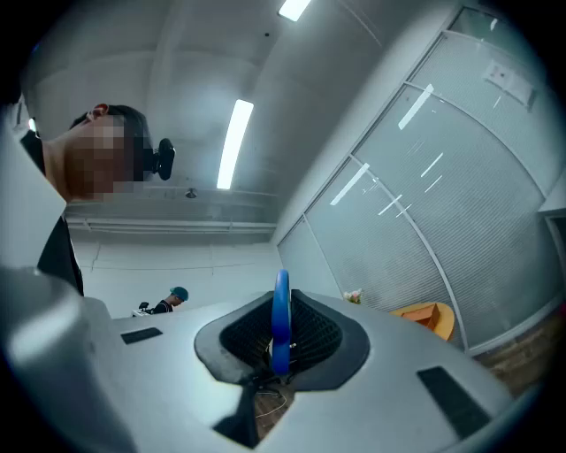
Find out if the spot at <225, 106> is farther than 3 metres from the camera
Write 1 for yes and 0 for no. 0
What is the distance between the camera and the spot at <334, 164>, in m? 1.58 metres
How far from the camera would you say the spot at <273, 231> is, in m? 2.90 metres
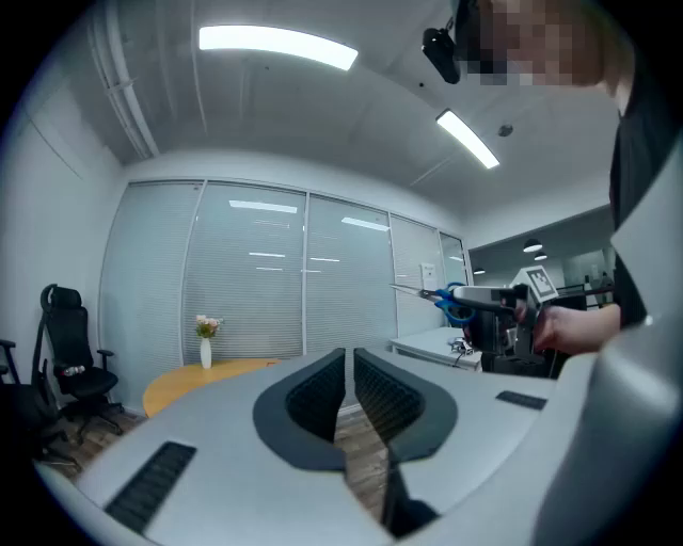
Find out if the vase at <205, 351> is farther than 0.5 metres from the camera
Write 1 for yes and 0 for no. 1
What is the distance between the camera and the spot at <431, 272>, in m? 2.18 metres
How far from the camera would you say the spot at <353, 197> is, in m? 1.86 metres
